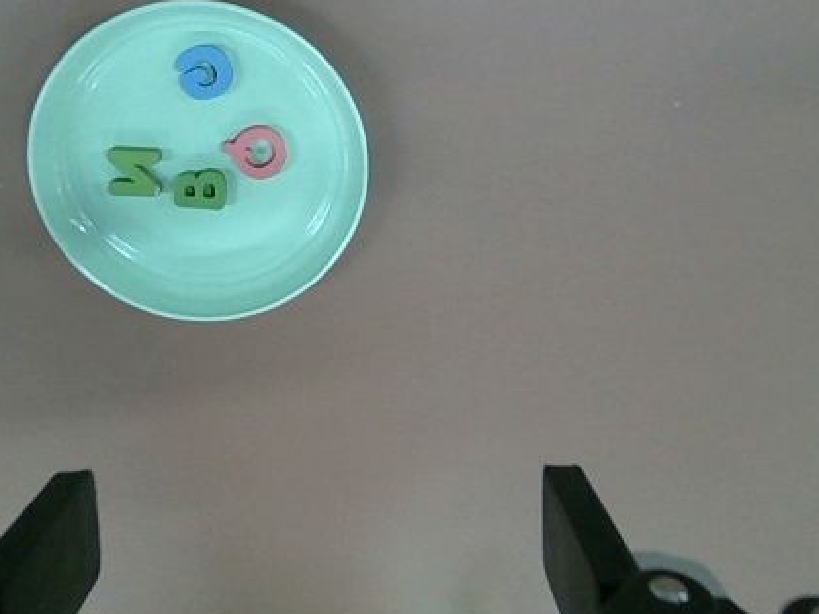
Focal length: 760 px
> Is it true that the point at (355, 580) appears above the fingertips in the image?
No
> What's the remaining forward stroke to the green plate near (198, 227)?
31.9 cm
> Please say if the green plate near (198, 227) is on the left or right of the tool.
Left
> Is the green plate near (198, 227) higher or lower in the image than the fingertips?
Higher
